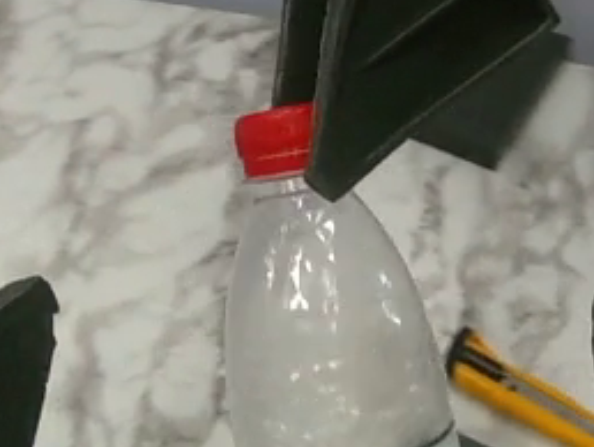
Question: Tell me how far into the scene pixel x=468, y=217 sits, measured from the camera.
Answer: Its depth is about 69.1 centimetres.

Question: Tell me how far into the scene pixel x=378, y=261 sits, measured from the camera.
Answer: Its depth is about 26.7 centimetres.

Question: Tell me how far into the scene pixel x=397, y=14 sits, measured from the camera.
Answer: Its depth is about 24.4 centimetres.

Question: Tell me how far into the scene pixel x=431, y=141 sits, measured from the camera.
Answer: Its depth is about 73.7 centimetres.

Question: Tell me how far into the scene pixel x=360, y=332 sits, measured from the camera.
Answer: Its depth is about 25.5 centimetres.

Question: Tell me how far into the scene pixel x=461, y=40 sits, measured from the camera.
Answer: Its depth is about 25.3 centimetres.

